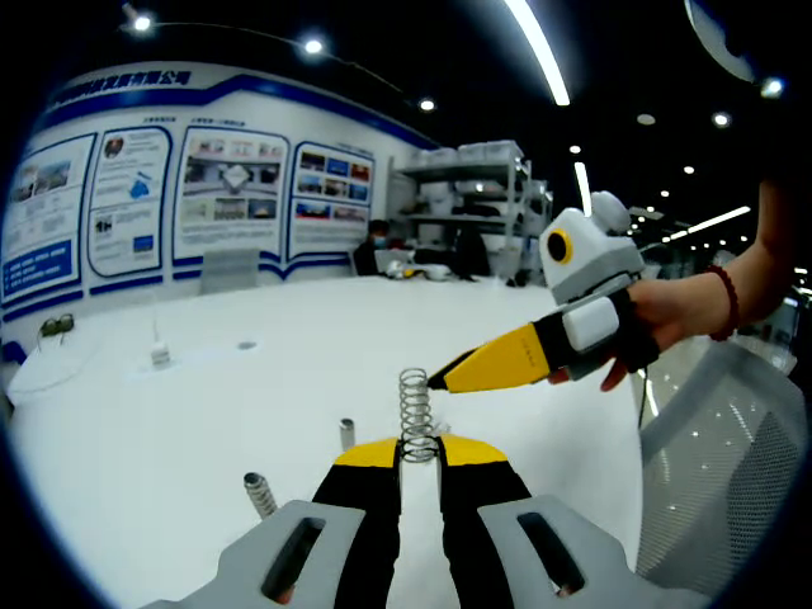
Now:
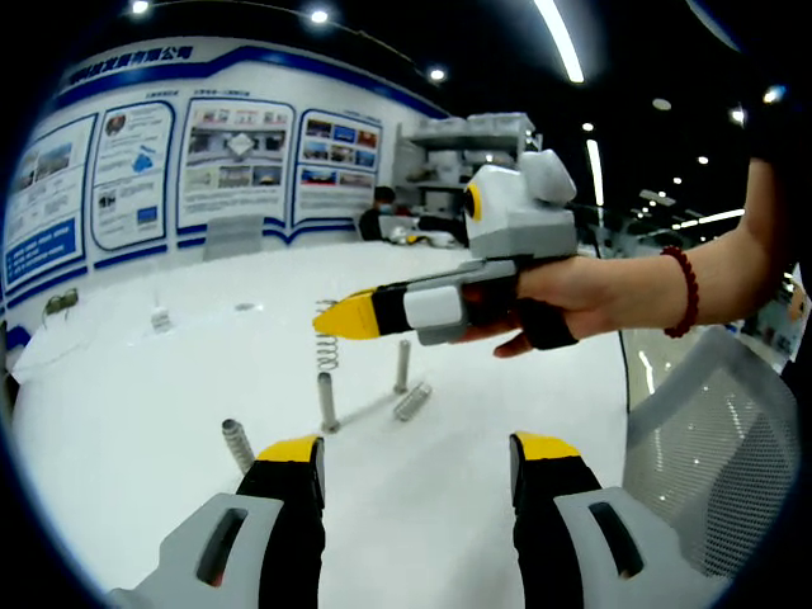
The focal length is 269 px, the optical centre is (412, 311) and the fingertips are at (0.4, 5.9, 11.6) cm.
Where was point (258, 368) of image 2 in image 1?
[268, 411]
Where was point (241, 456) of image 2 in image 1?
[265, 508]
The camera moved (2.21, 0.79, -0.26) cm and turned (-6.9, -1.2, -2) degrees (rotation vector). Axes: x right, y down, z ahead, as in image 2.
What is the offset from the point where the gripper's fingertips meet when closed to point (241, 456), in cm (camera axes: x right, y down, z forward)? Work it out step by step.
Match in image 1: (265, 508)
Lens distortion: too large to triangulate
Depth by eye: about 13.8 cm
Right of the camera: about -11.8 cm
Down from the camera: about 10.0 cm
From the fingertips = (right, down, depth) - fingertips = (-11.8, 10.0, 13.8) - (0.4, 5.9, 11.6) = (-12.2, 4.1, 2.2) cm
Would the fingertips close on that exact spot? no
